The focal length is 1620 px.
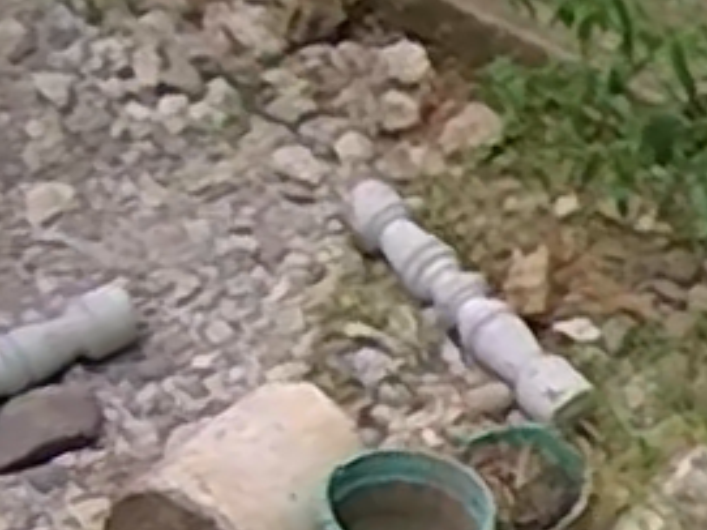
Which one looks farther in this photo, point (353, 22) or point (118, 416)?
point (353, 22)

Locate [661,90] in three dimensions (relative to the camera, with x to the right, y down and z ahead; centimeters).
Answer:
(37.4, -21.2, 194.9)

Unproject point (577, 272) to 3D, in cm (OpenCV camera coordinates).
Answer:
(30.4, 1.1, 218.1)

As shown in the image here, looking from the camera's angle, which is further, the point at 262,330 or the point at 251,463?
the point at 262,330

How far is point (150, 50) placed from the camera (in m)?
2.25

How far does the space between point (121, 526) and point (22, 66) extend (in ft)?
2.66

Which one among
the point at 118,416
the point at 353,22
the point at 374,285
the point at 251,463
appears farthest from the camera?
the point at 353,22

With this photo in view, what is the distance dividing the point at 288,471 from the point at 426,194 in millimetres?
741

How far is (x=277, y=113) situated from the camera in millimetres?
2245

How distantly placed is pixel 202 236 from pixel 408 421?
36.9cm

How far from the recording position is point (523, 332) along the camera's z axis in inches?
76.55

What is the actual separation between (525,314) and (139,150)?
1.825ft

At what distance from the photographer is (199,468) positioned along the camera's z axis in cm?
157.2

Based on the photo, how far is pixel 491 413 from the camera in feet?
6.27

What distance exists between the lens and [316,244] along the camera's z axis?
2090 mm

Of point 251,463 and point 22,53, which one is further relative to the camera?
point 22,53

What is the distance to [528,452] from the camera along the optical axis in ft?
5.41

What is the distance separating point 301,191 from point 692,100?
542 mm

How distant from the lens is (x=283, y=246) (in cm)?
208.4

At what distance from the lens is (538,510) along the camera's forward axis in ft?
5.35

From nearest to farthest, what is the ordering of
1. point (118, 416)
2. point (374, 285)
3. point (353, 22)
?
point (118, 416)
point (374, 285)
point (353, 22)

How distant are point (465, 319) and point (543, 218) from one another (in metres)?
0.25

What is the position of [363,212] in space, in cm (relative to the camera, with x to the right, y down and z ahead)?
(1.4, -6.7, 208.5)
